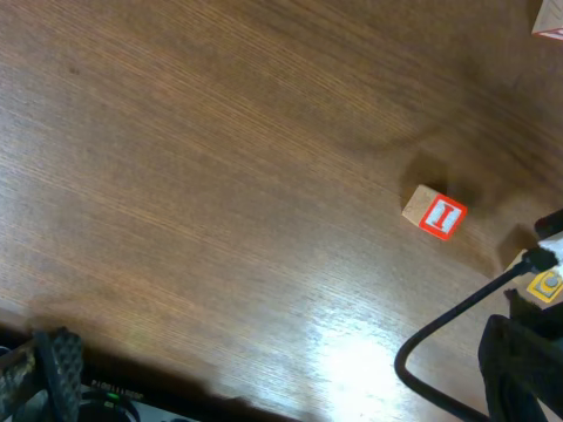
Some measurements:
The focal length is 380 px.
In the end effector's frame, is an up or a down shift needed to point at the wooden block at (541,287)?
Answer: Down.
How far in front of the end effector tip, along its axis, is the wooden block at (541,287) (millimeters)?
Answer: ~191 millimeters.
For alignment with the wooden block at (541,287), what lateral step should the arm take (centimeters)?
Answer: Right by 23.3 centimeters.
